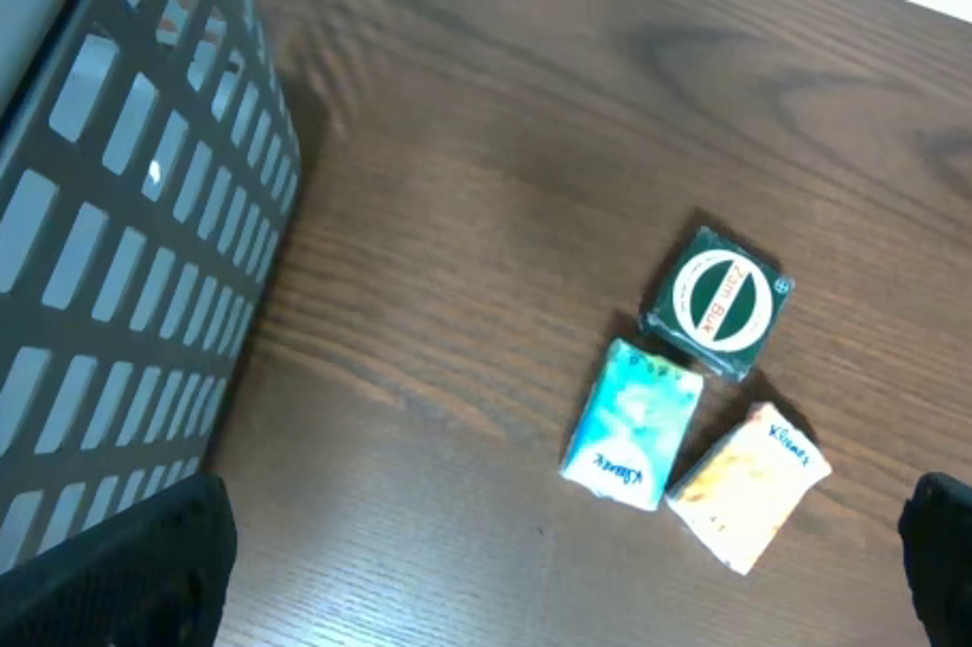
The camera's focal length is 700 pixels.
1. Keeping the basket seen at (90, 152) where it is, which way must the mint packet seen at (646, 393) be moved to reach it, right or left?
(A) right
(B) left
(B)
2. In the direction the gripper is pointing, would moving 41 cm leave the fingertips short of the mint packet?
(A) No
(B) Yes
(A)
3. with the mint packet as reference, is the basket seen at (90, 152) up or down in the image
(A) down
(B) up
(B)
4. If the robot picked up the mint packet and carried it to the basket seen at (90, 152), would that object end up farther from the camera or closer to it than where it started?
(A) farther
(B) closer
(B)
